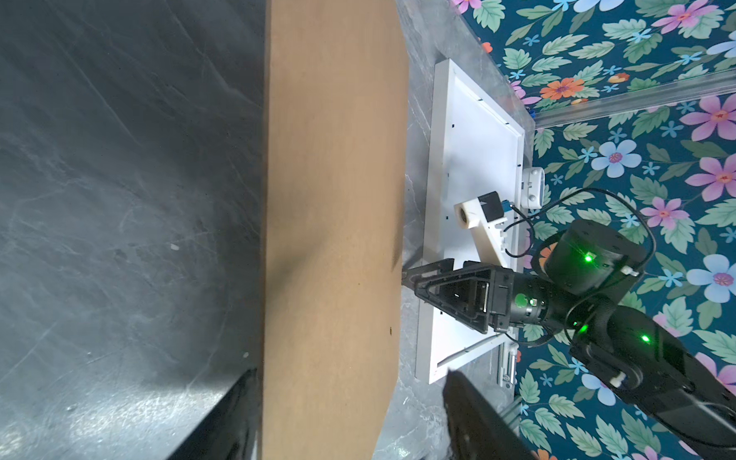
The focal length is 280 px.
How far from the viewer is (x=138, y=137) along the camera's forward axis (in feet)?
0.588

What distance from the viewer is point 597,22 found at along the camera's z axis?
0.510 metres

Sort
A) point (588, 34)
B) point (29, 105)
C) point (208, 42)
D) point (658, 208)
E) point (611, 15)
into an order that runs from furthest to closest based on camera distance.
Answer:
1. point (658, 208)
2. point (588, 34)
3. point (611, 15)
4. point (208, 42)
5. point (29, 105)

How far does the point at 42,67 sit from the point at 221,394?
23.4 centimetres

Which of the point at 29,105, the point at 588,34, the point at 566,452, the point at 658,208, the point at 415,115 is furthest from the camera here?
the point at 566,452

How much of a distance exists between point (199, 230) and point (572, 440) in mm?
934

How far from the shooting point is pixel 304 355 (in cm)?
11.7

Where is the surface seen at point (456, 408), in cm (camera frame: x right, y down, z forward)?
(2.6, 5.0, 8.5)

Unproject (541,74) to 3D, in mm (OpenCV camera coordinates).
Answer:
(396, -333, 651)

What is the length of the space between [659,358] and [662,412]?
52 mm

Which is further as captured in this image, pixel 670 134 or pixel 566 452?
pixel 566 452

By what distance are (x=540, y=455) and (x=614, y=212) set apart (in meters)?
0.606

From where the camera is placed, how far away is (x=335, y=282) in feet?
0.485

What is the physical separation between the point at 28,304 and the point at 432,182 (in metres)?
0.408

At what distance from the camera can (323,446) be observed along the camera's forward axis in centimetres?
13.8

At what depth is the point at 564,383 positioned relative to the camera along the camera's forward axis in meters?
0.726

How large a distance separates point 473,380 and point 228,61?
0.625 m

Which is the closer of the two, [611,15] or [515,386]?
[611,15]

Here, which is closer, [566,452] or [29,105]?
[29,105]

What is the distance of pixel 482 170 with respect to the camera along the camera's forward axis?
0.534 meters

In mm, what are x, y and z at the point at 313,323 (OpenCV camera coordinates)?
(-25, 39, 124)

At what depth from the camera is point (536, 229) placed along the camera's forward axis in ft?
2.668

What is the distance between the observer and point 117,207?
173mm
